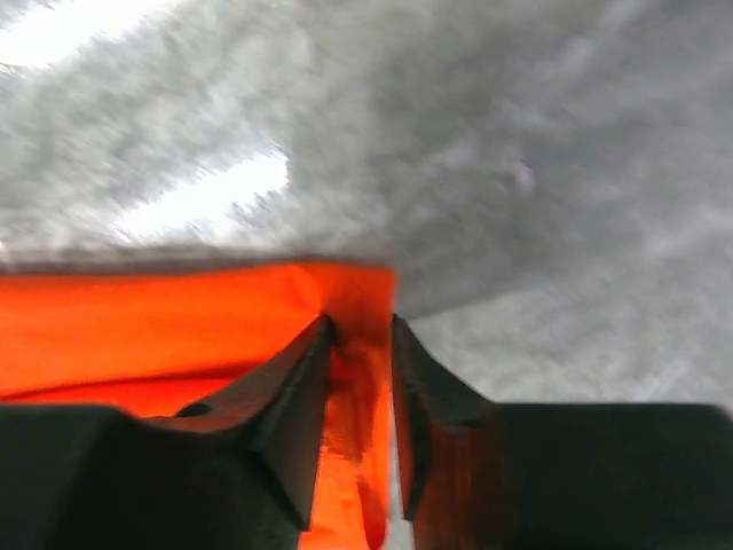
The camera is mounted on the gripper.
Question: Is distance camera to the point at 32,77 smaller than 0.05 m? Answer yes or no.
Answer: No.

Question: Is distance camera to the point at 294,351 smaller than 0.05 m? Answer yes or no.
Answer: No.

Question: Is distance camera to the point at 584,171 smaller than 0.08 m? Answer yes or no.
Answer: No.

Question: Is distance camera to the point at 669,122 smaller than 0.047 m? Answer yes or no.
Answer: No.

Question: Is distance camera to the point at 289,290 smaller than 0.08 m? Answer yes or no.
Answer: No.

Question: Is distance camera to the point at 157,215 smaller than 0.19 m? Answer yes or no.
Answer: Yes.

